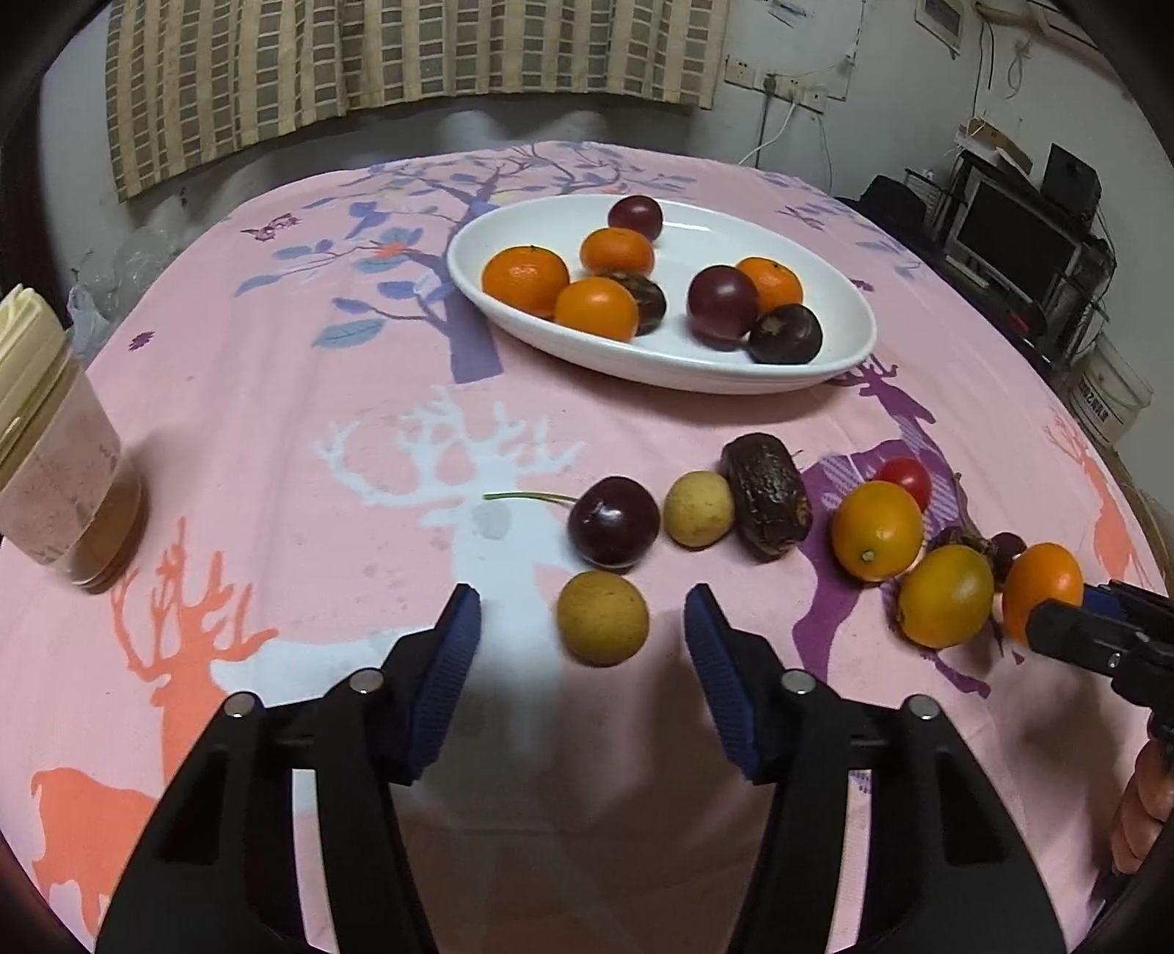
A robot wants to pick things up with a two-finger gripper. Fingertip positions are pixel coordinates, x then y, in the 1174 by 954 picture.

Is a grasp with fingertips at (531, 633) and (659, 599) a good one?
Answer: Yes

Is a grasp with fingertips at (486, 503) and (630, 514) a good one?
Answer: No

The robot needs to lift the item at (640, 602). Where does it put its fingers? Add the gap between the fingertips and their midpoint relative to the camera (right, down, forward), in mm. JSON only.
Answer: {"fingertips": [[522, 595], [679, 651]], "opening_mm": 49, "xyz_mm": [6, 41, 127]}

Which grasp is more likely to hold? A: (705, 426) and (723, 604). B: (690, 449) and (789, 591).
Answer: B

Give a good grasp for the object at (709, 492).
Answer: [[688, 443], [803, 594]]

